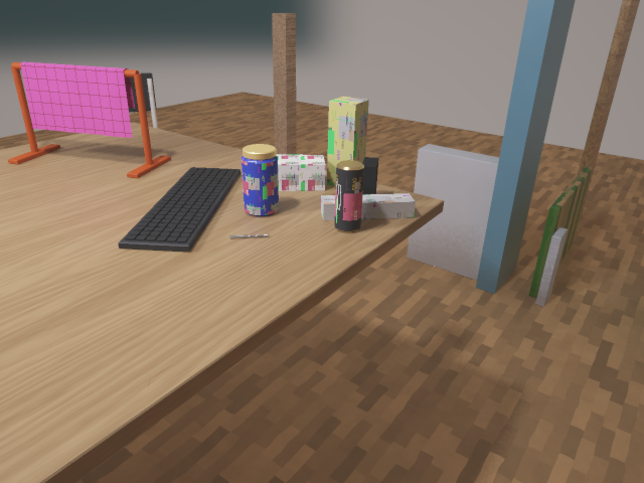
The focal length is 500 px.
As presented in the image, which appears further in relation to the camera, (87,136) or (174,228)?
(87,136)

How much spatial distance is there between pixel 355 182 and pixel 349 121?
0.836ft

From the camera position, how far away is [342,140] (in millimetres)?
1169

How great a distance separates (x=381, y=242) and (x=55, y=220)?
65.3 cm

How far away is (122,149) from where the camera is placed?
4.817 ft

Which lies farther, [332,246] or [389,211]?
[389,211]

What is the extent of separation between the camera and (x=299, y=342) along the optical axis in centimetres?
209.1

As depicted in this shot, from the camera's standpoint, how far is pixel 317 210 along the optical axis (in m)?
1.089

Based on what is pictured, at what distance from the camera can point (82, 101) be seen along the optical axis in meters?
1.270

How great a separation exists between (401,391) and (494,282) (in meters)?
0.874

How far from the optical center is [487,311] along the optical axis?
232.6 centimetres

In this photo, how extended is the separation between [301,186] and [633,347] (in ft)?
5.678

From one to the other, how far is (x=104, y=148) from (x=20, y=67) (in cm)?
28.7

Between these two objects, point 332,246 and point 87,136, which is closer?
point 332,246

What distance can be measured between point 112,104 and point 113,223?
0.402 m

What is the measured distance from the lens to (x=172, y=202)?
1.069 metres

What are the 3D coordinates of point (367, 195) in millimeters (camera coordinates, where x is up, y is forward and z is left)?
(97, 1072, -97)

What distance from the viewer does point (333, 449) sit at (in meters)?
1.608

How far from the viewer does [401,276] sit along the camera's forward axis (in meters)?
2.598

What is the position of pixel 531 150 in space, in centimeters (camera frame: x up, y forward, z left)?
(40.7, 225.2, -93.7)

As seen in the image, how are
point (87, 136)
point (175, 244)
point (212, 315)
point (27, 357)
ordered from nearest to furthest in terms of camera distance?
point (27, 357) < point (212, 315) < point (175, 244) < point (87, 136)

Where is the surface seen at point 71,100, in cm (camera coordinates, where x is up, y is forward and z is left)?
(35.7, 127.4, 63.2)

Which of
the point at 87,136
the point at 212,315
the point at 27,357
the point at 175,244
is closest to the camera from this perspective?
the point at 27,357
